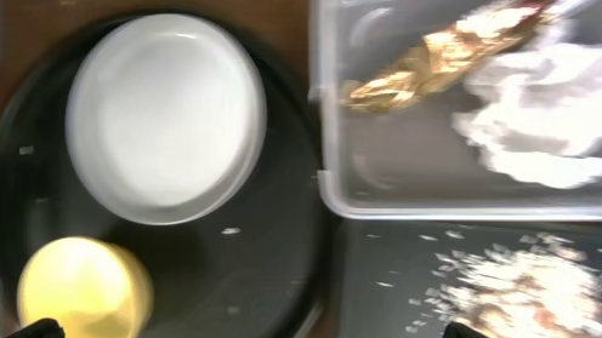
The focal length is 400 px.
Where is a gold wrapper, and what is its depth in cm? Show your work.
Location: (499, 27)
Edge pixels: (453, 24), (477, 65)
Span in the image = √((477 − 453)² + (65 − 24)²) = 48 px
Physical span ≈ 3.5 cm
Distance = focal length × physical span ÷ span in the image = 400 × 3.5 ÷ 48 = 29.2 cm
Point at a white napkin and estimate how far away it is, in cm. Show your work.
Location: (558, 87)
Edge pixels: (520, 181), (572, 44)
Span in the image = √((572 − 520)² + (181 − 44)²) = 147 px
Physical span ≈ 9.1 cm
Distance = focal length × physical span ÷ span in the image = 400 × 9.1 ÷ 147 = 24.8 cm
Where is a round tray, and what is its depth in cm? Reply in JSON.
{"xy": [234, 263], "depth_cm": 35.8}
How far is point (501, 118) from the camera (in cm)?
26.0
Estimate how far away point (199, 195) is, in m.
0.361
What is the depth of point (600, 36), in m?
0.284
